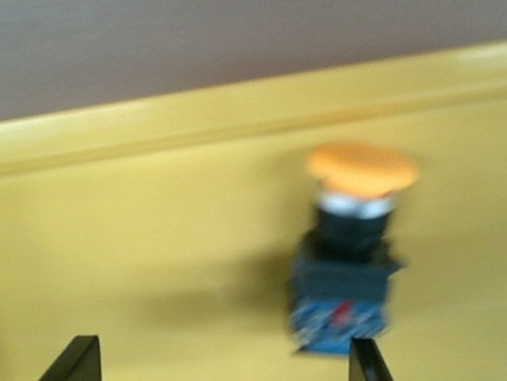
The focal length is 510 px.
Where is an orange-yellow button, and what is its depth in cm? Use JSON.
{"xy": [359, 170], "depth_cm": 17.3}
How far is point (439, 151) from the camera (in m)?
0.203
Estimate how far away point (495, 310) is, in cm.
22.3
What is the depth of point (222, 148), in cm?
20.0
